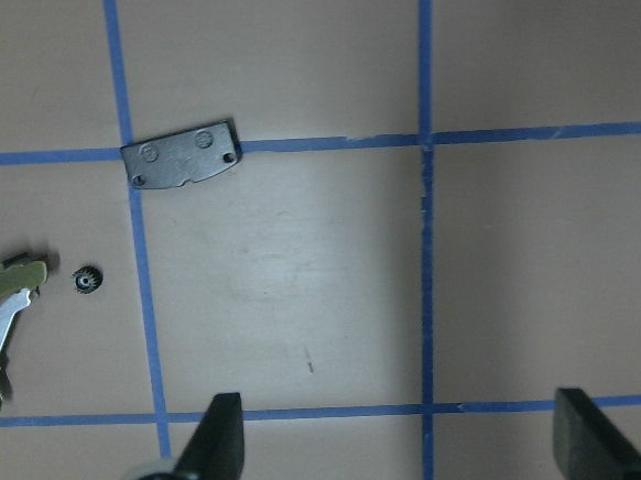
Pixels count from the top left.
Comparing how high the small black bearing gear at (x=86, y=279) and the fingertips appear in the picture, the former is higher.
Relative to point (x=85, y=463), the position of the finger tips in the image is higher.
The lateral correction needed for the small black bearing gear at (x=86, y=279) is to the left.
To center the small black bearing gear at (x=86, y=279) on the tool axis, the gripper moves 24.2 centimetres to the left and 2.5 centimetres down.
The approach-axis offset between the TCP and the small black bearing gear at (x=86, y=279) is 26.8 centimetres.
